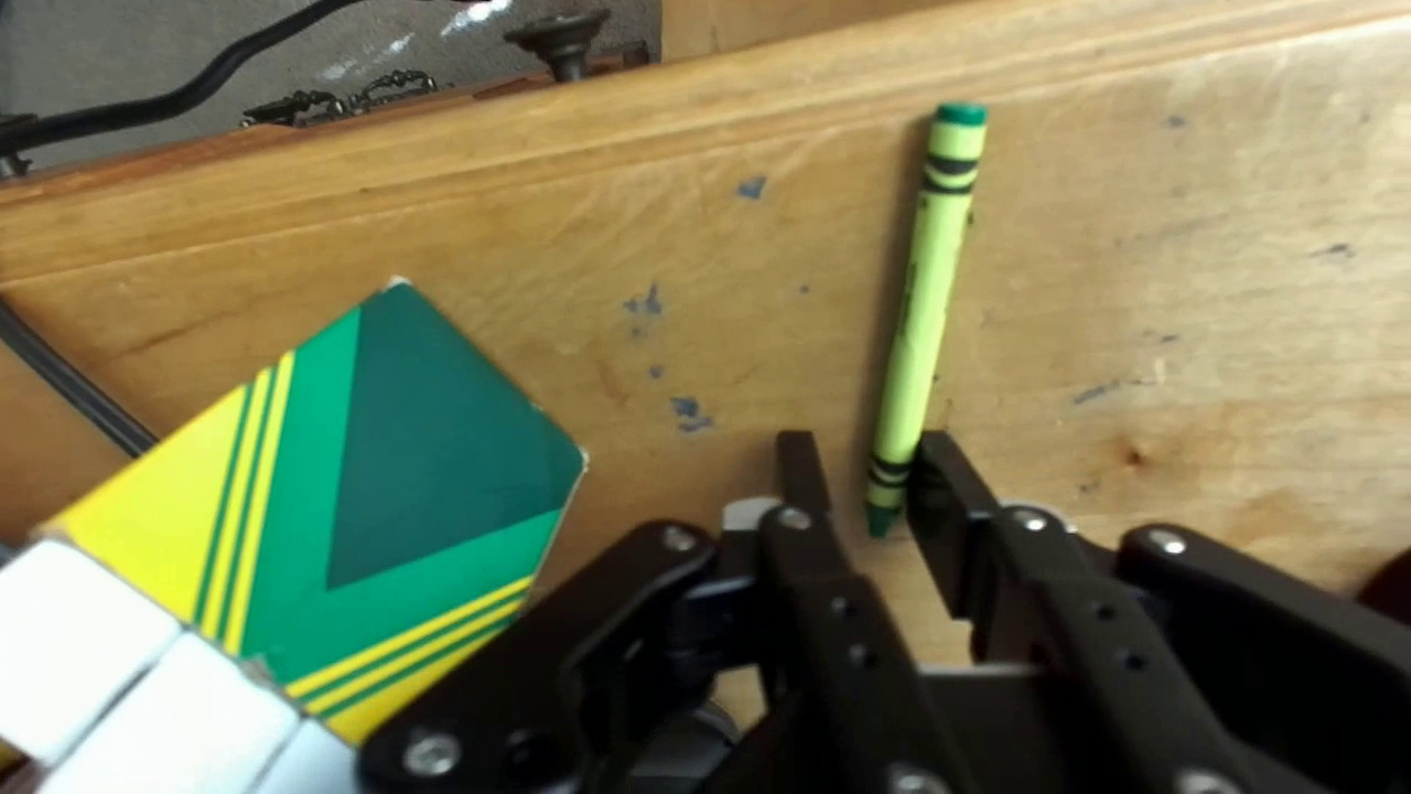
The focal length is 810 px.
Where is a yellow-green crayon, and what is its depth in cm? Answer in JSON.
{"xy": [924, 298], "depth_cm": 14.9}
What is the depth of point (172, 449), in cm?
10.9
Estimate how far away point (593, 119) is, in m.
0.152
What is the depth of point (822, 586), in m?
0.102
